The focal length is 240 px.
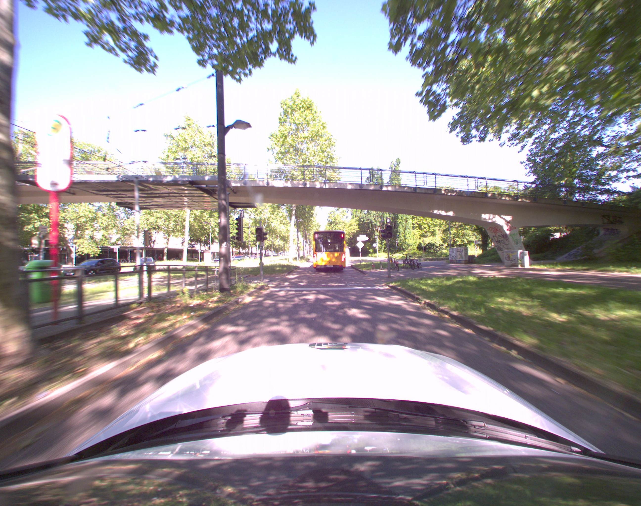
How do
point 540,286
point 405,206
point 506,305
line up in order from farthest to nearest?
1. point 405,206
2. point 540,286
3. point 506,305

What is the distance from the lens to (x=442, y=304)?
243 inches

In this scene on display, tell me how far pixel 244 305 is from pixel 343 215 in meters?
50.0

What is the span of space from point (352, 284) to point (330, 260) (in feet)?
20.6

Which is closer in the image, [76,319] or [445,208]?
[76,319]

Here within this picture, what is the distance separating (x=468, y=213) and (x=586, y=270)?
21.4 ft

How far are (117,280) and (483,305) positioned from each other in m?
7.94

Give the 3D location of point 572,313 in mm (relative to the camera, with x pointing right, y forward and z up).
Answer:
(4848, 4694, -1190)

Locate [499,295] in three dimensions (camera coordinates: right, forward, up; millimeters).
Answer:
(4849, 6682, -1201)

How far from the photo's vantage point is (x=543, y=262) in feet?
54.3

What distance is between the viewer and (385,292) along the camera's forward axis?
9.12 meters

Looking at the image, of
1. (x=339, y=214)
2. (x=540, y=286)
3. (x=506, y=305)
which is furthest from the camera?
(x=339, y=214)

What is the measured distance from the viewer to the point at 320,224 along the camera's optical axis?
64.8 meters

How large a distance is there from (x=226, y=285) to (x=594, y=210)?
2376cm

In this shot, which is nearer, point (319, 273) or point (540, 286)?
point (540, 286)

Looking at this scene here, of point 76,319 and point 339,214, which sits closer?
point 76,319

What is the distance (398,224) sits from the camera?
161 ft

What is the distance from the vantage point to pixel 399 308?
6.48 metres

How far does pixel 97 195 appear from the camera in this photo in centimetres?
1402

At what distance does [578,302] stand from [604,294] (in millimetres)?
1103

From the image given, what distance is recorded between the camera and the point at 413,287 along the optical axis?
866 centimetres

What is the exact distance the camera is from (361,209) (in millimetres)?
17022

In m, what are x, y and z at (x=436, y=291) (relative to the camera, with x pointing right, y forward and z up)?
(3.68, 7.89, -1.31)
